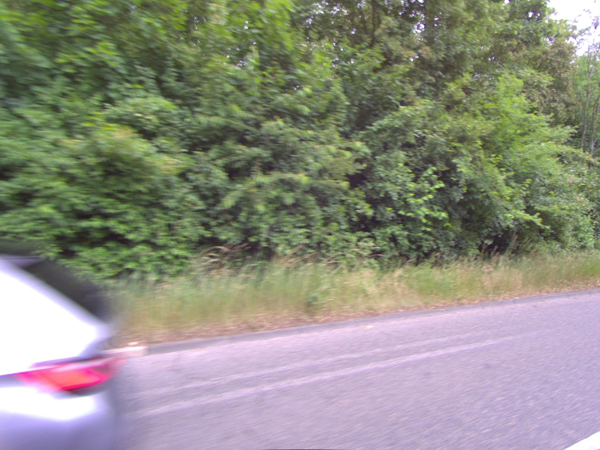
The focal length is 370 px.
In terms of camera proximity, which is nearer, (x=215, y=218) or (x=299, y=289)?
(x=299, y=289)

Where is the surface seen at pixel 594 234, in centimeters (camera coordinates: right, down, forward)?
(961, 30, 1190)

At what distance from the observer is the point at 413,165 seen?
8.68m

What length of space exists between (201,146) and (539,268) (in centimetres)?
799

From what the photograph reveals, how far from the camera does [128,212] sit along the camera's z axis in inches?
205

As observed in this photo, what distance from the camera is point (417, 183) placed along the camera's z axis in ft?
25.4

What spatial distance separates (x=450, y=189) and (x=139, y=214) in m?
6.35

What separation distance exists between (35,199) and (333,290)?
4.20 m

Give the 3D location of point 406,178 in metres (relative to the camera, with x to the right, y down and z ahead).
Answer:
(2.19, -0.91, 7.55)

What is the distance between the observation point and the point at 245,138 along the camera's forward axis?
6.35 metres

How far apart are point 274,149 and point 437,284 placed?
13.1 feet

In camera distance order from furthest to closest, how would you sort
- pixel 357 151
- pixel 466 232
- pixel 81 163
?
1. pixel 466 232
2. pixel 357 151
3. pixel 81 163

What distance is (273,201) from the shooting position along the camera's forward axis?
21.3 ft

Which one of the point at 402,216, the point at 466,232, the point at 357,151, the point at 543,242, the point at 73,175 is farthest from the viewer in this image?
the point at 543,242

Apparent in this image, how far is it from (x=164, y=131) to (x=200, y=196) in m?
1.13

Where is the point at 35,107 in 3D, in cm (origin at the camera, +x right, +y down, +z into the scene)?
(-382, -163, 541)

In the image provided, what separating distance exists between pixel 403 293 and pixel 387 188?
2026mm

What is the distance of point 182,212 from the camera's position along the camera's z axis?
561 cm

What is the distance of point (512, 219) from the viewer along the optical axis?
9.25m

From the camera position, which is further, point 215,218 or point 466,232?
point 466,232

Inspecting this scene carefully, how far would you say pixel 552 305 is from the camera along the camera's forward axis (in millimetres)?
7338

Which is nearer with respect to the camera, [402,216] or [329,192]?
[329,192]

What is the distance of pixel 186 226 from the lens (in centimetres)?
556
